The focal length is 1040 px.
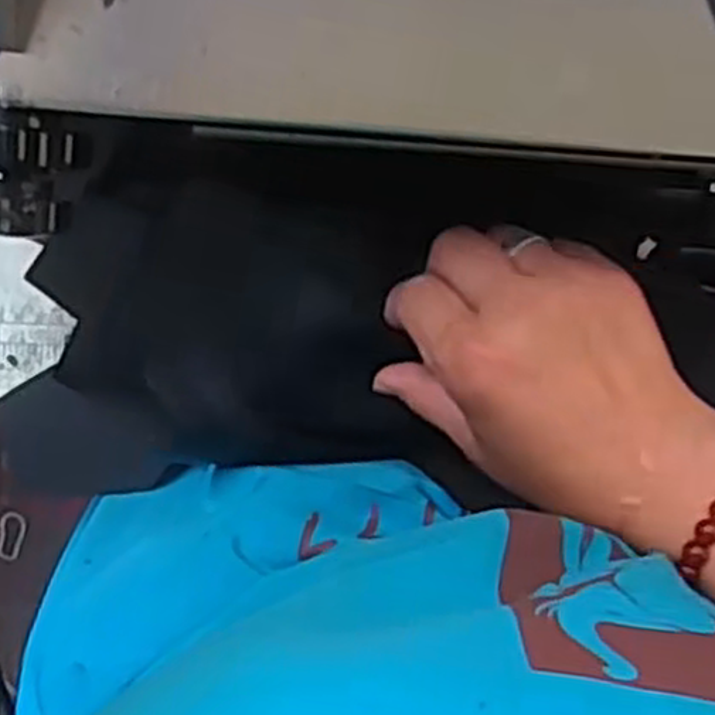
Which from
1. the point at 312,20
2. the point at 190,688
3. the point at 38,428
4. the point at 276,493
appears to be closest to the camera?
the point at 190,688

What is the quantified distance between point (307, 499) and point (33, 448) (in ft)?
0.639

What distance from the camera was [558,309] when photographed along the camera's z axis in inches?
13.66

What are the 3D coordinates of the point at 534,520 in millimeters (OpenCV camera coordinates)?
(52, 47, 302)

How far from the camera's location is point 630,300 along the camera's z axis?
36.4 centimetres

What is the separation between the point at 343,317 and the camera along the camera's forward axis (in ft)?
1.383

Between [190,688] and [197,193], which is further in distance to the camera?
[197,193]

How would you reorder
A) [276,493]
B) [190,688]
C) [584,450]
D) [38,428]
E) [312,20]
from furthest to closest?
[312,20], [38,428], [276,493], [584,450], [190,688]

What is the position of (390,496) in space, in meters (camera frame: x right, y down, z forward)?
(0.012, 0.052, 0.395)

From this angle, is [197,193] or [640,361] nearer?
[640,361]

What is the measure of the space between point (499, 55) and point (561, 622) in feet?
1.571

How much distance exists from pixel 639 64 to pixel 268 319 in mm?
322

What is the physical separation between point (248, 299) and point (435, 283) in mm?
91

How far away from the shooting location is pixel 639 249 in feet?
1.409

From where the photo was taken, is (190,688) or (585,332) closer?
(190,688)

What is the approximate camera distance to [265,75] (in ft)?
2.079

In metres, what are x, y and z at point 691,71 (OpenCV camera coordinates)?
(0.196, -0.168, 0.602)

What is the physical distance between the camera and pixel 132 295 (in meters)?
0.468

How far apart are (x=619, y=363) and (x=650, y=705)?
0.172m

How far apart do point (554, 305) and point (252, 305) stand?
0.135 metres

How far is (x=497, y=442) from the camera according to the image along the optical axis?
0.353m

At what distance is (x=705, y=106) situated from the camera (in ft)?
1.983

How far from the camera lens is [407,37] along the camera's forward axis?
25.07 inches
